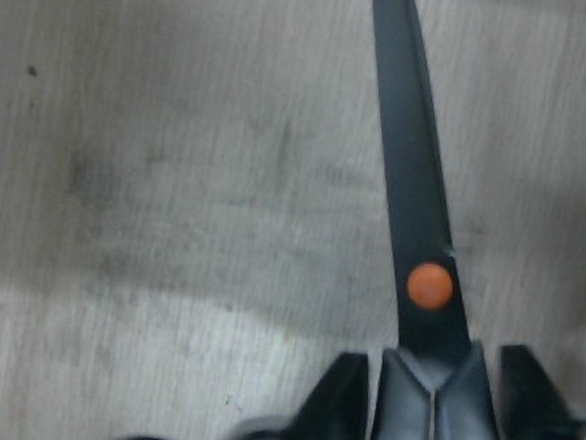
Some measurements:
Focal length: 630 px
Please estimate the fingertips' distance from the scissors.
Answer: 2.5 cm
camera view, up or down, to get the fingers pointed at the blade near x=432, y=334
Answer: up
